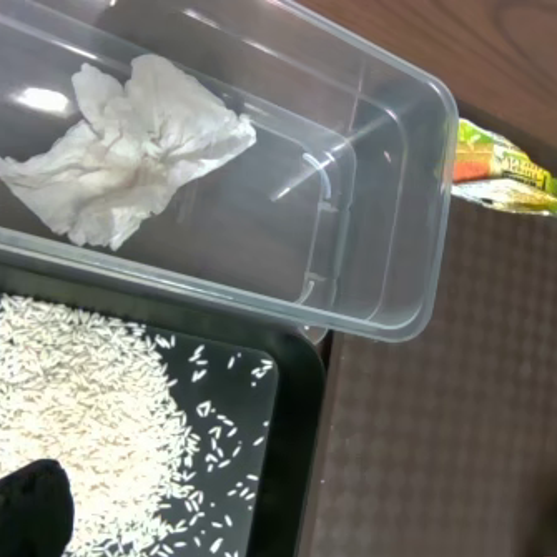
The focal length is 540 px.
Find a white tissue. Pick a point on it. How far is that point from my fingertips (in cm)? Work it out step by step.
Where the fingertips would meet: at (315, 492), depth ≈ 9.5 cm
White tissue: at (157, 133), depth ≈ 27.2 cm
Forward = object depth − fingertip depth = 27.2 − 9.5 = 17.7 cm
Right of the fingertips ≈ -8.2 cm
Down from the fingertips ≈ -11.8 cm
Straight-line distance = √(forward² + right² + down²) = √(17.7² + (-8.2)² + (-11.8)²) = 22.8 cm
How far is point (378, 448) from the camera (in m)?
0.35
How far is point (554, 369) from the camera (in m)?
0.43
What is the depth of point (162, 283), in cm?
20.3
